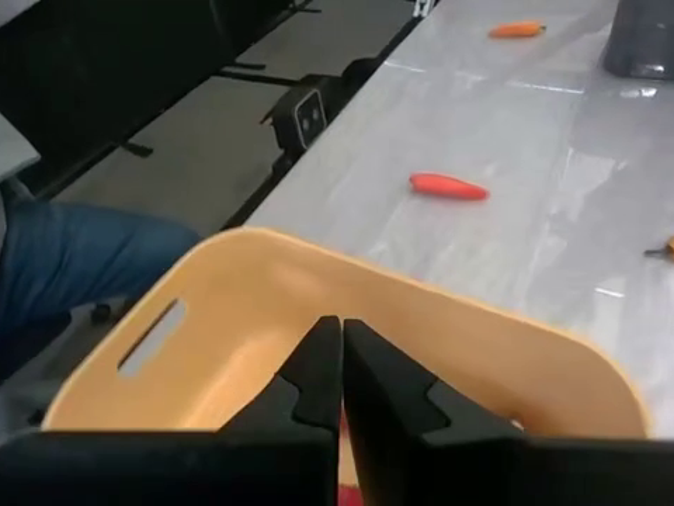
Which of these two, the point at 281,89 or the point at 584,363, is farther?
the point at 281,89

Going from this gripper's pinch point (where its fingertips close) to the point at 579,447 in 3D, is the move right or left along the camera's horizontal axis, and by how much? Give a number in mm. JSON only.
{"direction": "right", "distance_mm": 17}

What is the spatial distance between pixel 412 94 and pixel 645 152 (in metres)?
0.209

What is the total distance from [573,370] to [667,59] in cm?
37.9

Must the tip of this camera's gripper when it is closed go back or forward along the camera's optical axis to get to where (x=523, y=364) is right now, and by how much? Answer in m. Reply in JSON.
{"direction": "forward", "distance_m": 0.092}

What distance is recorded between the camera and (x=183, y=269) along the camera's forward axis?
224 mm

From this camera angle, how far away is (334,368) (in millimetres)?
77

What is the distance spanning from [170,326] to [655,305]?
27.8cm

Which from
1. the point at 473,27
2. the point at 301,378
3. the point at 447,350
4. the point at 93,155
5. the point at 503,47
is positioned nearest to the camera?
the point at 301,378

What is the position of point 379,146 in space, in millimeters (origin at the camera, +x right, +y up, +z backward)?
(38, 96, -417)

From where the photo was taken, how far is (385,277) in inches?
8.32

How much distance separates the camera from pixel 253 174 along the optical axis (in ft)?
5.850

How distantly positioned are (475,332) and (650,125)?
12.34 inches

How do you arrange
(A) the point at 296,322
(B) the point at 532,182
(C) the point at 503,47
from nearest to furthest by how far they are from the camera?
(A) the point at 296,322 < (B) the point at 532,182 < (C) the point at 503,47

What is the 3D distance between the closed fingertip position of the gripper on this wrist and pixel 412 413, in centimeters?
4.7

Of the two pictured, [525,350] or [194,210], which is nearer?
[525,350]

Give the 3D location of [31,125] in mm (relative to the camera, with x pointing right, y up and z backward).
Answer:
(-1234, 514, -1739)

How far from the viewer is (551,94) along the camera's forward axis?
448 millimetres

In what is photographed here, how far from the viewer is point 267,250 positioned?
0.240 meters

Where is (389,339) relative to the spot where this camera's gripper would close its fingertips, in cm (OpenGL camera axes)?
(2.5, -2.5, -12.7)

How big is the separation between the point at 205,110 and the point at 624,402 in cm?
228.4

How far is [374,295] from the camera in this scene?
0.728ft

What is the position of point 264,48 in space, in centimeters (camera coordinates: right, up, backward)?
(-42.1, 117.9, -260.7)

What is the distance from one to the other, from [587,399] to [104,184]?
2.025 metres

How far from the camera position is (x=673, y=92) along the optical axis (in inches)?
16.94

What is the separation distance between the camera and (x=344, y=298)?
234 mm

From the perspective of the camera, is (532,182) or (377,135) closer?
(532,182)
